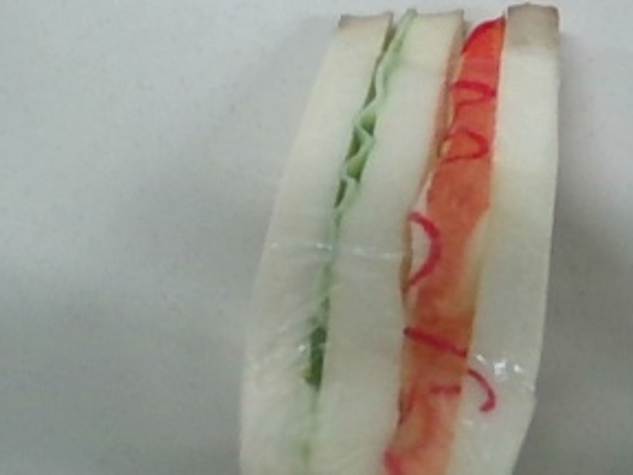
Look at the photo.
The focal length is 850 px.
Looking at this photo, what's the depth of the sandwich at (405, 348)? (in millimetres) 122 millimetres.
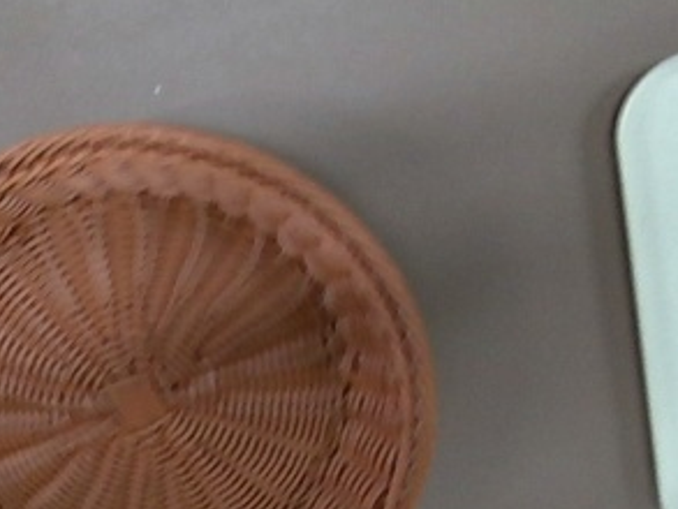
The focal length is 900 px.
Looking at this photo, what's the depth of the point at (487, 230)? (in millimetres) 484 millimetres.
